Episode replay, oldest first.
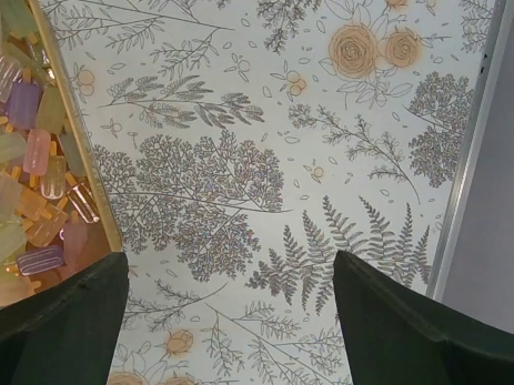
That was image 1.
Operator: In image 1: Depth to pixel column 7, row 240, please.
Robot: 25.5 cm
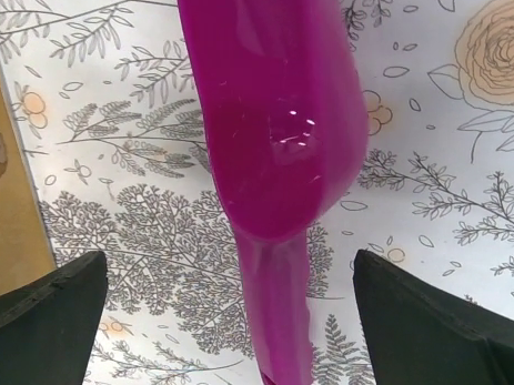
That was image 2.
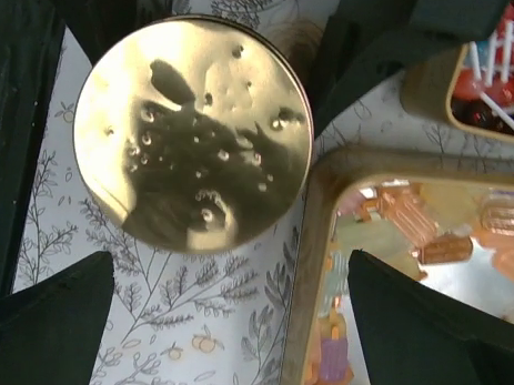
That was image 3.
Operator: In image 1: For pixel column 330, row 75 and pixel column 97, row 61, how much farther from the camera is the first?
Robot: 4.7 cm
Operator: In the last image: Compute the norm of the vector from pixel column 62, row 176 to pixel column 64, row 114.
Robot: 3.2 cm
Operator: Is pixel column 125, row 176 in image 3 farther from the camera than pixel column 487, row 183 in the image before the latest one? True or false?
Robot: false
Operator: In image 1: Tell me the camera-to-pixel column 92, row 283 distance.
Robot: 11.1 cm
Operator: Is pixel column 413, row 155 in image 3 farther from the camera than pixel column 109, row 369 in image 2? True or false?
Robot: false
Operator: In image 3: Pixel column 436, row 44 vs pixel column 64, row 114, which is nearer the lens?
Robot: pixel column 436, row 44
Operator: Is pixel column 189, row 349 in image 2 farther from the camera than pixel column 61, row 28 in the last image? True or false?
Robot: true
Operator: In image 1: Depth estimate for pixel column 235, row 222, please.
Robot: 31.4 cm
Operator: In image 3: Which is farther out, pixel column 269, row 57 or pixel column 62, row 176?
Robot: pixel column 62, row 176
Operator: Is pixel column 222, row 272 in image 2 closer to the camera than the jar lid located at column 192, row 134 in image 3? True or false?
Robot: false
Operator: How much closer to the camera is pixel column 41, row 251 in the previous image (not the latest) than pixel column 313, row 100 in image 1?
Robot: 10.8 cm
